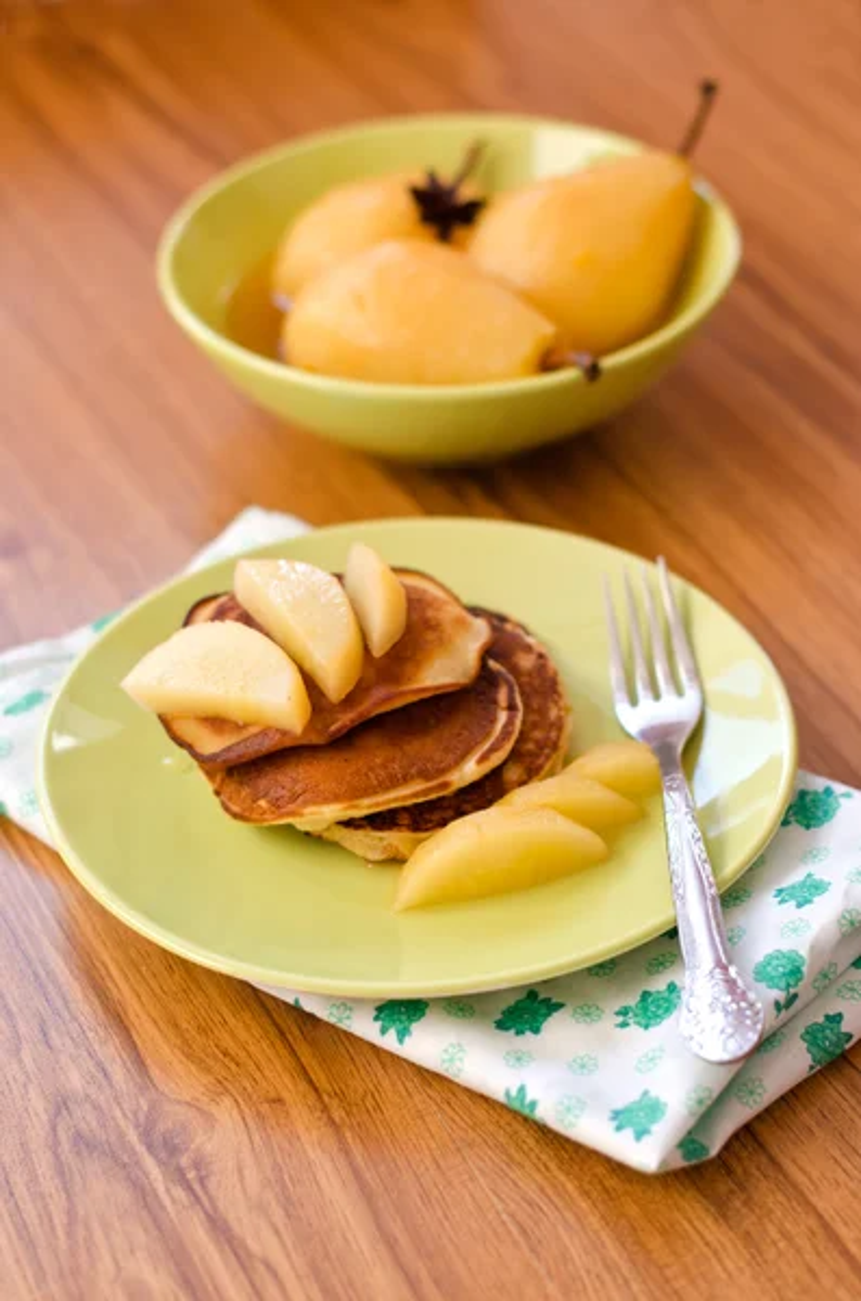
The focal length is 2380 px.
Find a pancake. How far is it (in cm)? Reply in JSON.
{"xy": [378, 686], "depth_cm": 61.7}
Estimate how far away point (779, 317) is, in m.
0.874
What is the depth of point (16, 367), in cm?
89.3
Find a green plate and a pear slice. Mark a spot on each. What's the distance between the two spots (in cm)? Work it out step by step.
Green plate: at (348, 898), depth ≈ 60.6 cm
Pear slice: at (495, 857), depth ≈ 59.0 cm
Difference across the image ≈ 3.9 cm
Depth difference = 60.6 − 59.0 = 1.6 cm
Straight-line distance = √(difference across the image² + depth difference²) = √(3.9² + 1.6²) = 4.2 cm
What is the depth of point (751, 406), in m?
0.824
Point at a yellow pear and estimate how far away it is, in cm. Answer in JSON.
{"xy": [415, 319], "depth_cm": 74.3}
